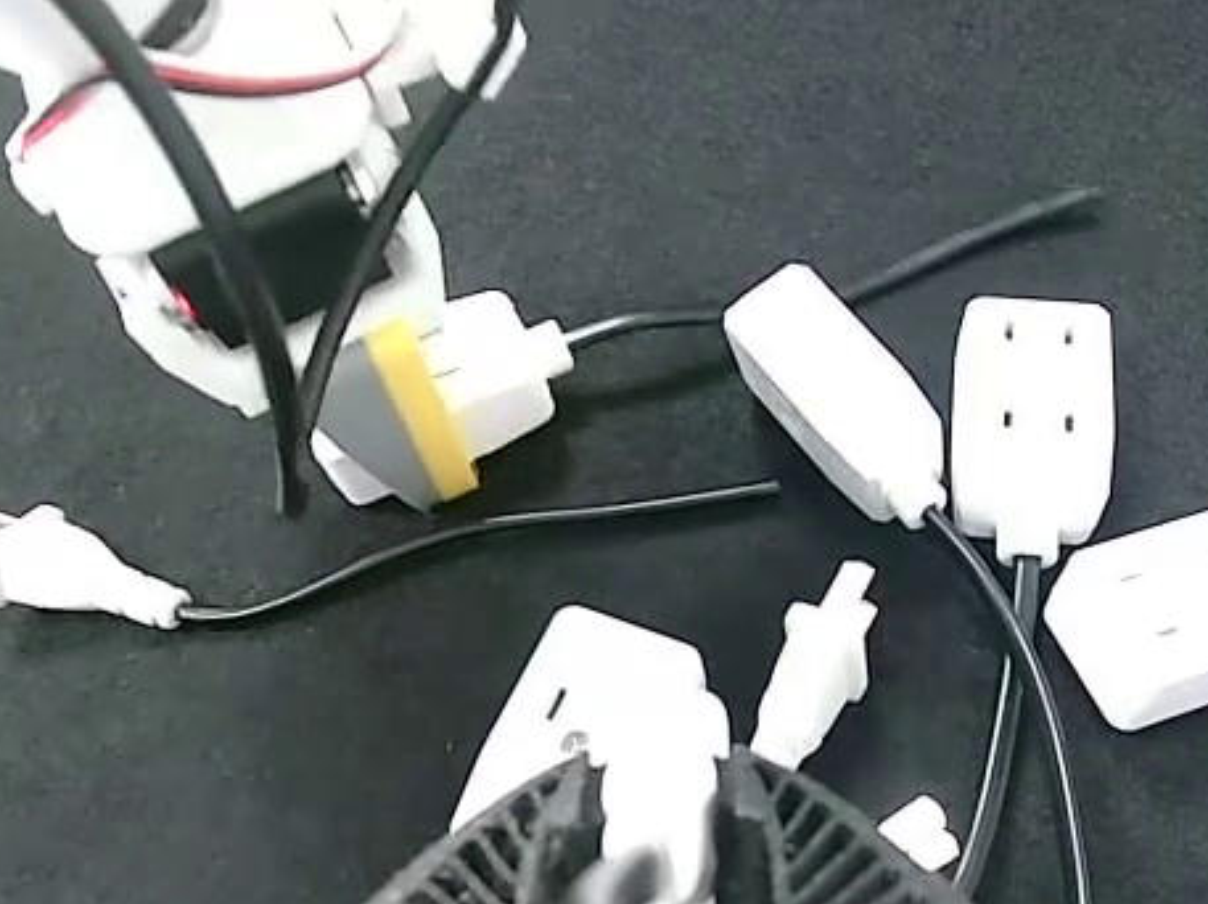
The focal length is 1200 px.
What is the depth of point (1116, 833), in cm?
20.8
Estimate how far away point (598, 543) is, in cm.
24.4
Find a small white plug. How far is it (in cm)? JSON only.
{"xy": [38, 559], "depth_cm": 24.0}
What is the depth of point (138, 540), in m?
0.255
